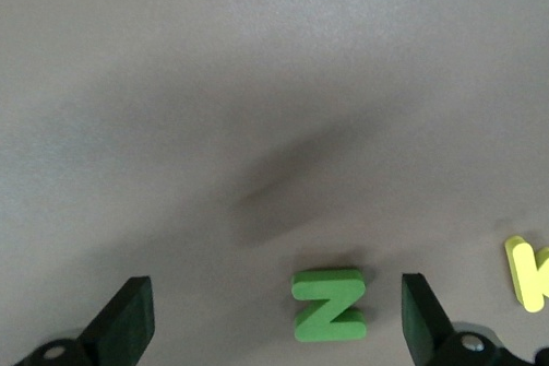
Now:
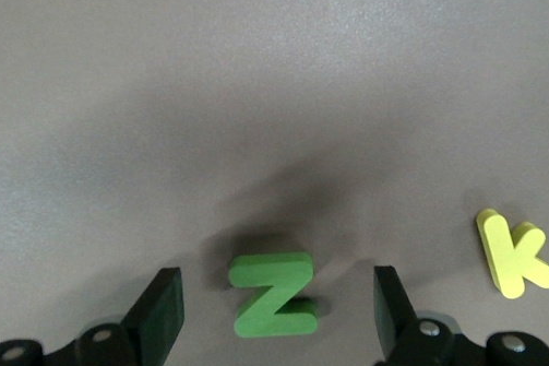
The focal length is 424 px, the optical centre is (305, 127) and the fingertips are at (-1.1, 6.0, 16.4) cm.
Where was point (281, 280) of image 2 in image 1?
[337, 295]
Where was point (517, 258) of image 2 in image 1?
[539, 278]
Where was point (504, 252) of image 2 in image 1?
[528, 274]
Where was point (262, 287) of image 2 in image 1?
[320, 300]
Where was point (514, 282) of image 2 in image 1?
[535, 298]
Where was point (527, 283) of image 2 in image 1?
[546, 299]
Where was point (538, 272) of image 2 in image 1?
out of view
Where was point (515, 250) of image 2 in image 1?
[538, 272]
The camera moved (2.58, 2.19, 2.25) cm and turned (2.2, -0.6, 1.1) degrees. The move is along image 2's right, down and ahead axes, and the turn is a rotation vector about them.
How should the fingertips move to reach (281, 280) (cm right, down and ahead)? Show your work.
In image 1: (337, 295)
Lens distortion: small
Without the rotation = (337, 295) rotated by (-2.2, 0.6, -1.1) degrees = (345, 314)
Disparity in x = 345 - 281 = 64 px
Pixels from centre = 345 - 305 = 40 px
Depth = (focal length × move right - pixels from centre × move ahead) / disparity = (424 × 2.58 - 40 × 2.25) / 64 = (1093.92 - 90) / 64 = 1003.92 / 64 = 15.7 cm
Right of the camera = (x - centre x) × depth / focal length = (281 - 305) × 15.7 / 424 = -0.9 cm
Down from the camera = (y - centre y) × depth / focal length = (280 - 127) × 15.7 / 424 = 5.7 cm
From the fingertips = (right, down, depth) - fingertips = (-0.9, 5.7, 15.7) - (-1.1, 6.0, 16.4) = (0.2, -0.3, -0.7) cm
Would closing now pinch that exact spot? yes
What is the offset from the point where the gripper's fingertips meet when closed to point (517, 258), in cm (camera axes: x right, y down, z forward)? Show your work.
In image 1: (539, 278)
Lens distortion: small
Without the rotation = (539, 278) rotated by (-2.2, 0.6, -1.1) degrees = (551, 293)
Disparity in y = 293 - 258 = 35 px
Pixels from centre = 293 - 127 = 166 px
Depth = (focal length × move down - pixels from centre × move ahead) / disparity = (424 × 2.19 - 166 × 2.25) / 35 = (928.56 - 373.5) / 35 = 555.06 / 35 = 15.9 cm
Right of the camera = (x - centre x) × depth / focal length = (517 - 305) × 15.9 / 424 = 8.0 cm
Down from the camera = (y - centre y) × depth / focal length = (258 - 127) × 15.9 / 424 = 4.9 cm
From the fingertips = (right, down, depth) - fingertips = (8.0, 4.9, 15.9) - (-1.1, 6.0, 16.4) = (9.1, -1.1, -0.5) cm
Would closing now pinch that exact spot? no
